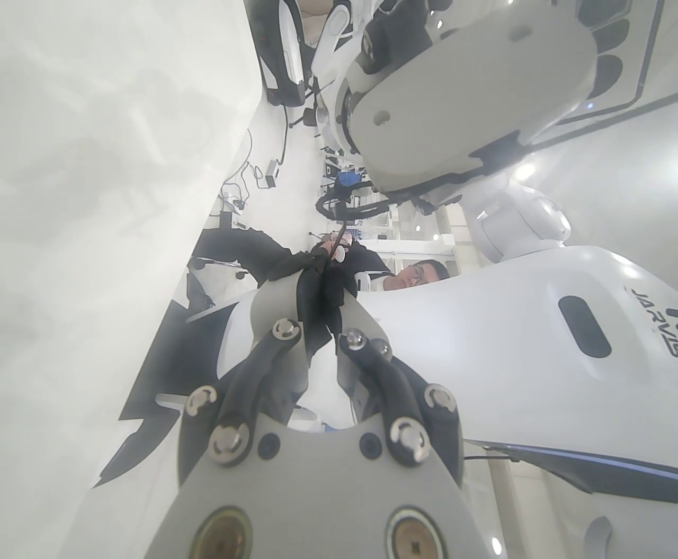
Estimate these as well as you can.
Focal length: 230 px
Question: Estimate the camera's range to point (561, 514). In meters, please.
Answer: Point (561, 514) sits about 2.839 meters away.

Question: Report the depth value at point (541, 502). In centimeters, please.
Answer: Depth: 302.5 centimeters.

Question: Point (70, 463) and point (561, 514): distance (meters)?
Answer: Straight line: 4.850 meters.

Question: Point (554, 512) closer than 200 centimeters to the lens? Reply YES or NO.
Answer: NO.

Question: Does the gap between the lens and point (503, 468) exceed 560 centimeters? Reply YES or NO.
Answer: NO.

